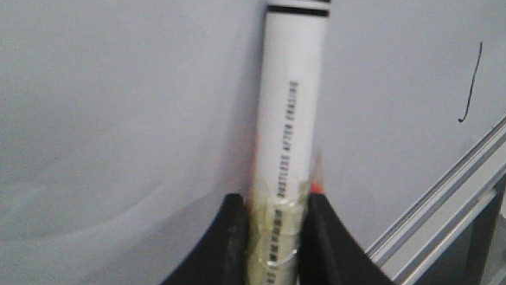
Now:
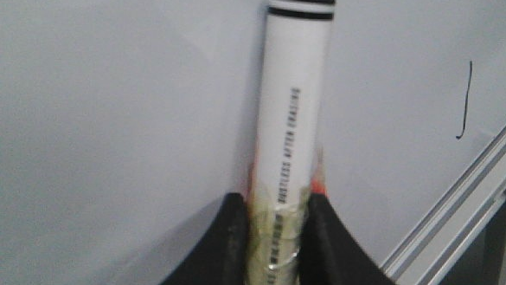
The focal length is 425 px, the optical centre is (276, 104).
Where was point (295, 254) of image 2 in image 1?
moved
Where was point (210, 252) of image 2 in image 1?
on the gripper
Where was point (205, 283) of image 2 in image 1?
on the gripper
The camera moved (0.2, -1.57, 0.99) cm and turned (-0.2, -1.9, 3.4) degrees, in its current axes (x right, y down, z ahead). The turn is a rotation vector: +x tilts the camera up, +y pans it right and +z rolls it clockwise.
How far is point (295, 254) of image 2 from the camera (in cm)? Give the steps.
In image 1: it moved, so can't triangulate
Estimated depth ~ 10.5 cm
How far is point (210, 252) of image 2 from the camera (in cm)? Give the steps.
In image 1: it moves with the camera, so can't triangulate
Estimated depth ~ 8.3 cm
